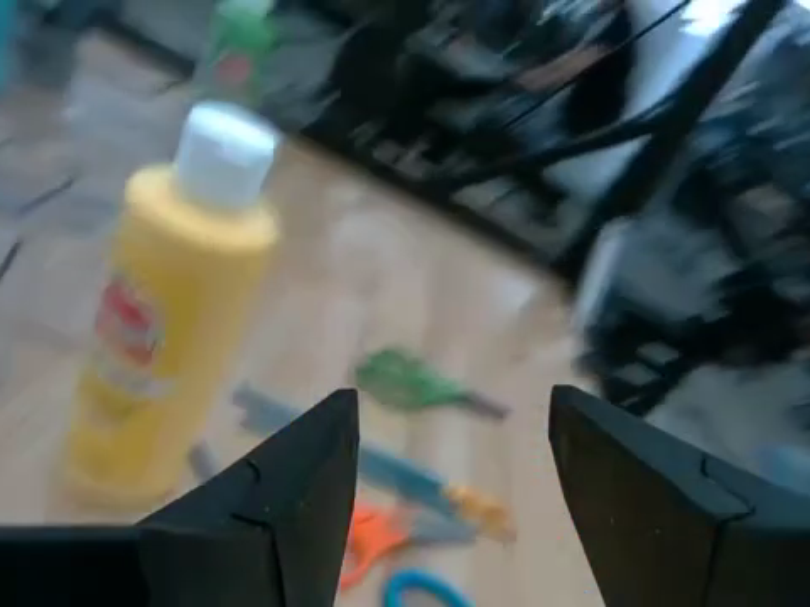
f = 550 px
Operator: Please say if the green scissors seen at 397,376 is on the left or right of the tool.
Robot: left
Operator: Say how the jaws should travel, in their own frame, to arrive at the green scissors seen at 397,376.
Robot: 12 mm left, 126 mm down, 259 mm forward
